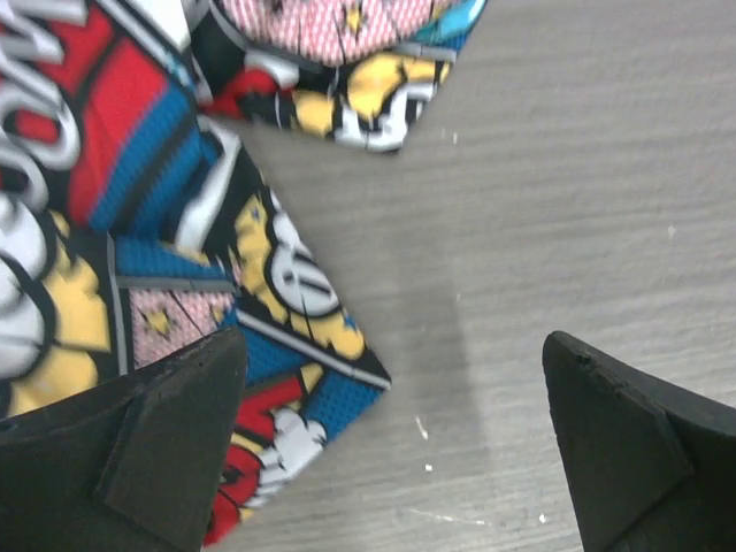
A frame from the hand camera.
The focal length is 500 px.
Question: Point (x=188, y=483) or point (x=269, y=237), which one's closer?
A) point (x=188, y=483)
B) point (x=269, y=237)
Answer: A

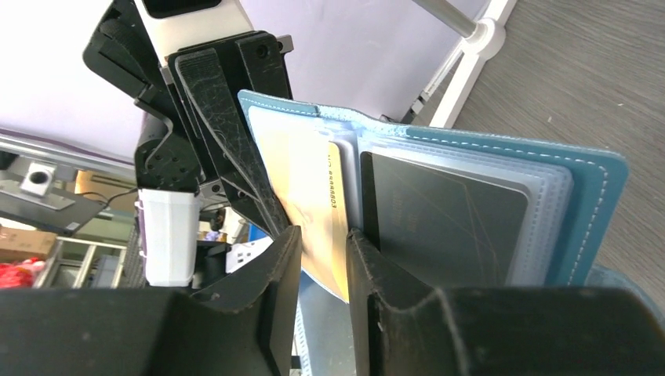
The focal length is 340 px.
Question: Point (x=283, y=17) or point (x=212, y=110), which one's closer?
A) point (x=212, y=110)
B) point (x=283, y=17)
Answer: A

